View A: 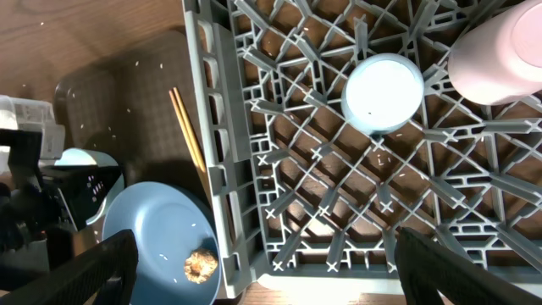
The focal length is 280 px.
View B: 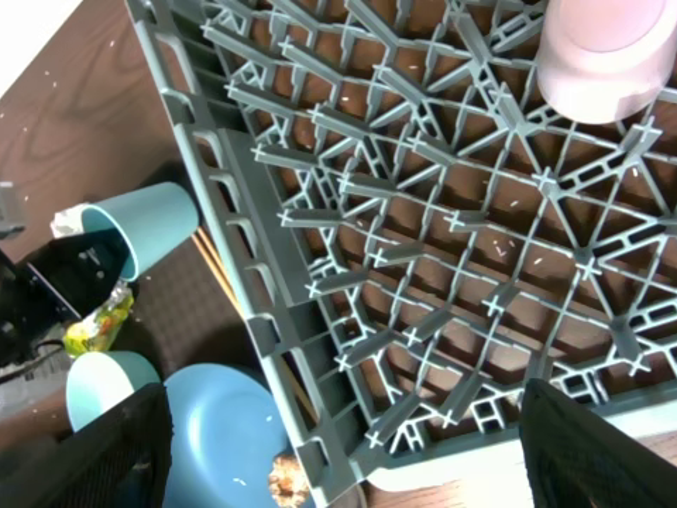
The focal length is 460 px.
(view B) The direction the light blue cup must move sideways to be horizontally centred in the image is right.
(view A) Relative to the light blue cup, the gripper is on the left.
